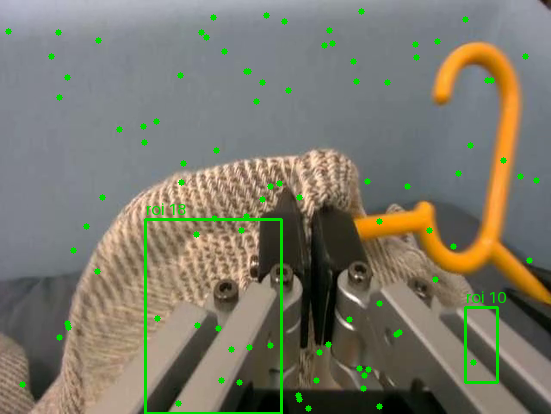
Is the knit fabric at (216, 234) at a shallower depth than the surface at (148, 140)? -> Yes
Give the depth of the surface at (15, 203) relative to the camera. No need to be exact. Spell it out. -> Fifty centimetres
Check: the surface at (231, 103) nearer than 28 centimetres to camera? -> No
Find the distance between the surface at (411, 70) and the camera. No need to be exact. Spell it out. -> Fifty-eight centimetres
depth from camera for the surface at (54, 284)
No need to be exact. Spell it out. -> Fifty-four centimetres
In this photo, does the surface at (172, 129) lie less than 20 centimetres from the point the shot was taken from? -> No
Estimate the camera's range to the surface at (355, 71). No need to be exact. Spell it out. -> Fifty-five centimetres
